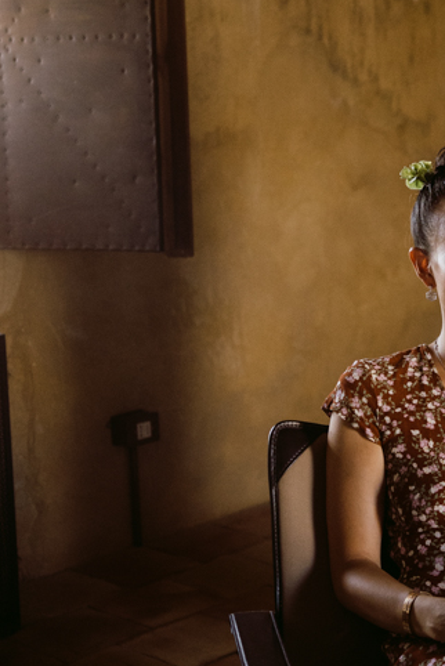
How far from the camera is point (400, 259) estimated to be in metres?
5.18

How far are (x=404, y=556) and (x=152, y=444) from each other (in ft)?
7.70

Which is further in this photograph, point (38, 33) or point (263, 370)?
point (263, 370)

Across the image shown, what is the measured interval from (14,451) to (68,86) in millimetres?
1211

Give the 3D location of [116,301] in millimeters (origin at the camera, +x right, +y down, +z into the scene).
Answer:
(-367, -110, 4209)

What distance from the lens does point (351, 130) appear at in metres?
4.92

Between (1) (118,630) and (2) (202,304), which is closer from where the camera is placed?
(1) (118,630)

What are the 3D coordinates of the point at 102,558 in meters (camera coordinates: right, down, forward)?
(-0.42, 0.79, 4.28)

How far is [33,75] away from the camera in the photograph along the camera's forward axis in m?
3.65

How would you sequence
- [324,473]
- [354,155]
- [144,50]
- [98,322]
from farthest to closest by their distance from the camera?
[354,155]
[98,322]
[144,50]
[324,473]

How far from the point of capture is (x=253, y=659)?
1.81m

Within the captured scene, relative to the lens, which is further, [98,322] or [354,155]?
[354,155]

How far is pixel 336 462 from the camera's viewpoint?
83.7 inches

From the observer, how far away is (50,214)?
3692 mm

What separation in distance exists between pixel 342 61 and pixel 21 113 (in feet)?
5.44

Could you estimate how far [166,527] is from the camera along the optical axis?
4484mm

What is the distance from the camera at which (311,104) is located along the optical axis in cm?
475

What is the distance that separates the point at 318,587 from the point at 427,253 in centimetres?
65

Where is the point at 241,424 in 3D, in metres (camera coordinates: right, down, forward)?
(0.07, 0.36, 4.68)

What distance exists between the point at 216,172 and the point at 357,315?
0.97m

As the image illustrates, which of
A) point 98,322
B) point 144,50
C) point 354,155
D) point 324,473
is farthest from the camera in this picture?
point 354,155

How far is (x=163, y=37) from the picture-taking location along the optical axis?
3462mm

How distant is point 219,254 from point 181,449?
2.44ft
